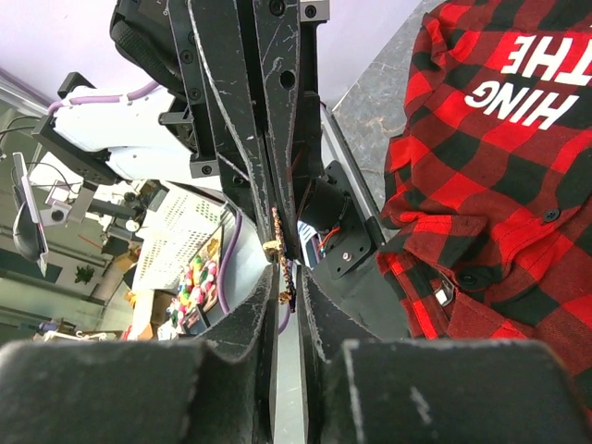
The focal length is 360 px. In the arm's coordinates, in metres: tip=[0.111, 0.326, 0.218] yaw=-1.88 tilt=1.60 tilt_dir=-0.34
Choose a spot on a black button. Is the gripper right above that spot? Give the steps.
Black button: pixel (551, 215)
Where the gripper would land: (289, 273)
Offset right in the picture ~ 0.069 m
Offset up in the picture ~ 0.099 m
Picture right, in the arm's axes = (cos(yaw), sin(yaw)) = (cos(-1.88), sin(-1.88)) = (-0.304, -0.953)
Picture up, in the arm's axes = (-sin(yaw), cos(yaw)) = (0.953, -0.304)
Move = offset right * picture right + offset up * picture up = 0.069 * (-0.304, -0.953) + 0.099 * (0.953, -0.304) = (0.073, -0.096) m
Target = tip + move = (0.111, 0.326) + (0.073, -0.096) = (0.184, 0.230) m
Distance to move = sqrt(0.073**2 + (-0.096)**2) = 0.121 m
Lined up (within 0.02 m)? 0.121 >= 0.02, so no
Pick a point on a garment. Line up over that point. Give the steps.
Garment: pixel (487, 168)
Where the gripper would land: (289, 273)
Offset right in the picture ~ 0.049 m
Offset up in the picture ~ 0.169 m
Picture right, in the arm's axes = (cos(yaw), sin(yaw)) = (cos(-1.88), sin(-1.88)) = (-0.304, -0.953)
Picture up, in the arm's axes = (-sin(yaw), cos(yaw)) = (0.953, -0.304)
Move = offset right * picture right + offset up * picture up = 0.049 * (-0.304, -0.953) + 0.169 * (0.953, -0.304) = (0.146, -0.098) m
Target = tip + move = (0.111, 0.326) + (0.146, -0.098) = (0.257, 0.228) m
Distance to move = sqrt(0.146**2 + (-0.098)**2) = 0.176 m
Lined up already (within 0.02 m)? 0.176 >= 0.02, so no
